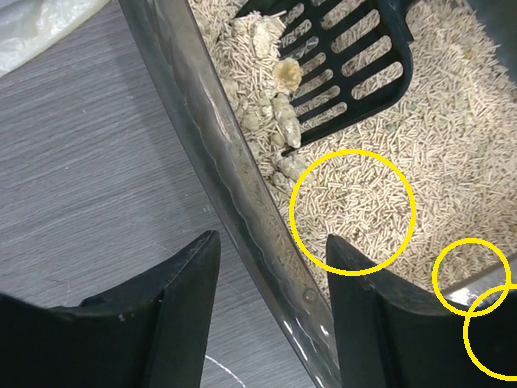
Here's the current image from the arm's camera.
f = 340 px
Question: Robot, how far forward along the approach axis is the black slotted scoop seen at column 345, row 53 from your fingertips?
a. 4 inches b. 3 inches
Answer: a. 4 inches

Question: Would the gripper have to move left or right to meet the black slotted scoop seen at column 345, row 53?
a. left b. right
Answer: b. right

